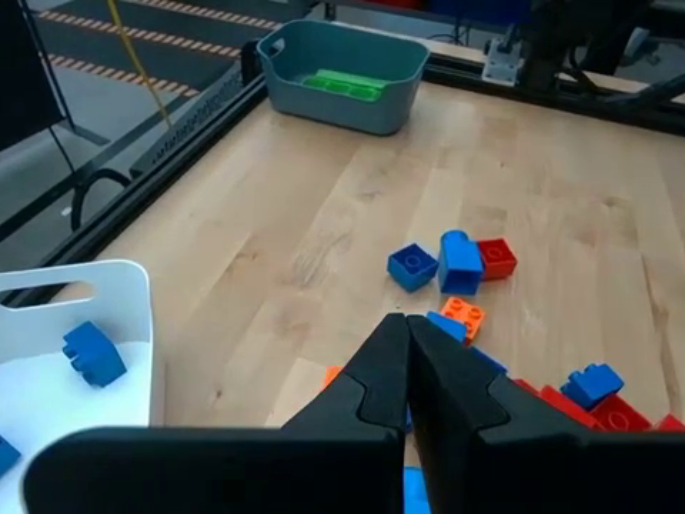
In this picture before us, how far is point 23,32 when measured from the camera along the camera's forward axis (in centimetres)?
182.9

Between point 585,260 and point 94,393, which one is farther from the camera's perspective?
point 585,260

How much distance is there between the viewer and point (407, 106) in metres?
0.564

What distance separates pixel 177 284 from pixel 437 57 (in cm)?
55.9

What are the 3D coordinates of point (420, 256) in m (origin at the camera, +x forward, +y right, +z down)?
(0.400, 0.068, -0.001)

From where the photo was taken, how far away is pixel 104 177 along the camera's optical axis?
4.846 ft

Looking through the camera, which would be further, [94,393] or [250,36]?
[250,36]

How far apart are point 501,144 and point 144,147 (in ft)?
5.850

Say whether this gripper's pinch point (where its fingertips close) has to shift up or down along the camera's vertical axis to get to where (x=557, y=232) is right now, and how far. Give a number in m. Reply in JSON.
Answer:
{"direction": "up", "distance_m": 0.046}

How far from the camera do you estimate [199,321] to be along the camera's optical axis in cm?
36.7

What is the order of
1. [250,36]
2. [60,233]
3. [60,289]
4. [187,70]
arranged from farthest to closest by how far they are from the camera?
[250,36], [187,70], [60,233], [60,289]

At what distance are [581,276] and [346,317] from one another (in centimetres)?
23.1

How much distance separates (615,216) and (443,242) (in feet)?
0.749

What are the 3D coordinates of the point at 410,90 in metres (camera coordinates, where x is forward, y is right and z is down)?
(0.544, 0.081, -0.196)

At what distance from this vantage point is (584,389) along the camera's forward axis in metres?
0.304

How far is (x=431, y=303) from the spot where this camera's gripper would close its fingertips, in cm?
29.3

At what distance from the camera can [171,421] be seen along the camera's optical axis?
1.017ft

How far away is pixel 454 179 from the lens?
0.524 meters

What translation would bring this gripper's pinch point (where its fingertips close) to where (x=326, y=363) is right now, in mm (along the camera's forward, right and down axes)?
(239, -27, 60)

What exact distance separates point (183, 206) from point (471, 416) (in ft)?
1.462

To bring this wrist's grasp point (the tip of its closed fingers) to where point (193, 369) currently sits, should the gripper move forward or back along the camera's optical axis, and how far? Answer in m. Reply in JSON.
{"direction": "forward", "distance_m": 0.230}

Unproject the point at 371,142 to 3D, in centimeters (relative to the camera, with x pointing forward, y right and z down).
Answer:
(57.1, 3.7, -14.2)

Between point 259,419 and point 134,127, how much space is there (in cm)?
209.8

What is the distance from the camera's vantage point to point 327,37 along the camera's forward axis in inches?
25.11

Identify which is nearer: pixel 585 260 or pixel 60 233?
pixel 585 260

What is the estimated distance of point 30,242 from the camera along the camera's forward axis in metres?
1.625

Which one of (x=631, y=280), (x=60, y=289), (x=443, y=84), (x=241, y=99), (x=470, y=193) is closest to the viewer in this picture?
(x=60, y=289)
